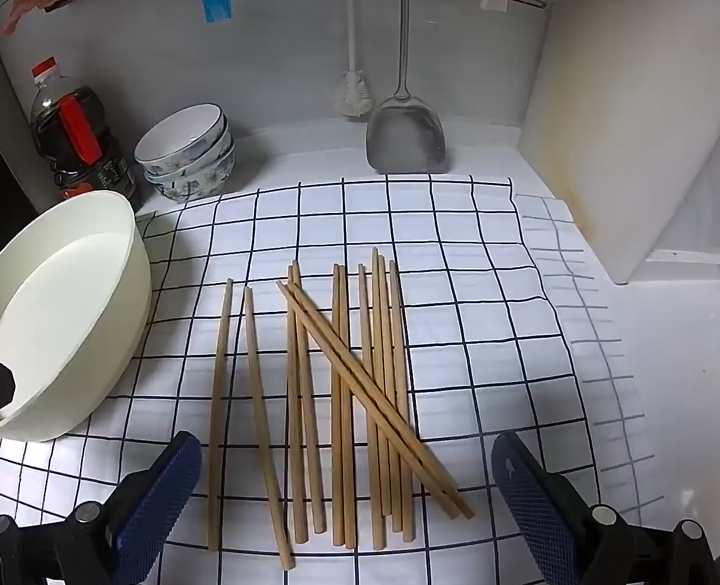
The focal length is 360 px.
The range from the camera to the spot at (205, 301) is 32.3 centimeters.
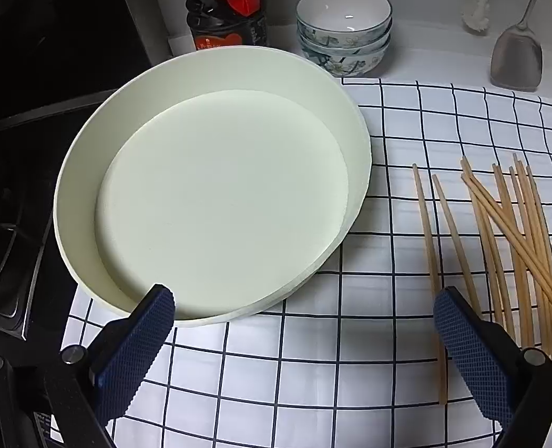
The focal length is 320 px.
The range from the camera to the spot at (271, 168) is 30.9 centimeters.
